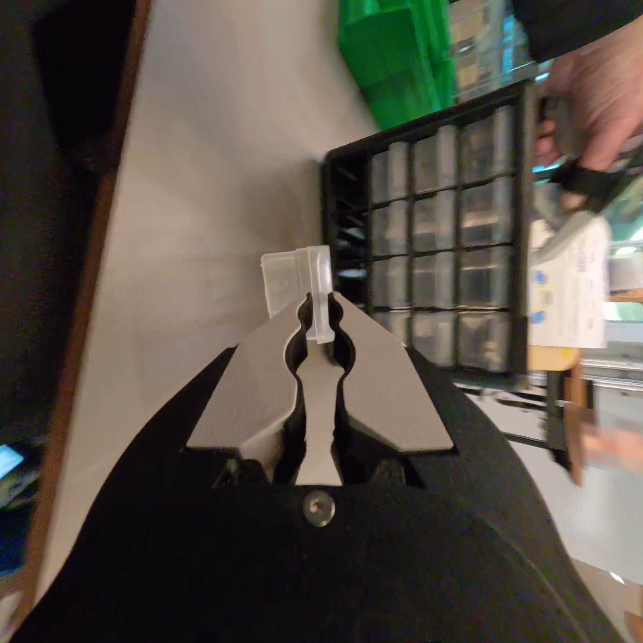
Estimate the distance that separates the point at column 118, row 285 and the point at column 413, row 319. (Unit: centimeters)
26.0 centimeters
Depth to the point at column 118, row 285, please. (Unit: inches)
6.4 inches
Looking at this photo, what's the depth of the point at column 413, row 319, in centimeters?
29.5 centimeters
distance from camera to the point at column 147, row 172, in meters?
0.175 meters
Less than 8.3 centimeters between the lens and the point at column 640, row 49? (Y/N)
N
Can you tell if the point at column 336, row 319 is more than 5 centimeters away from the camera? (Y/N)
Y
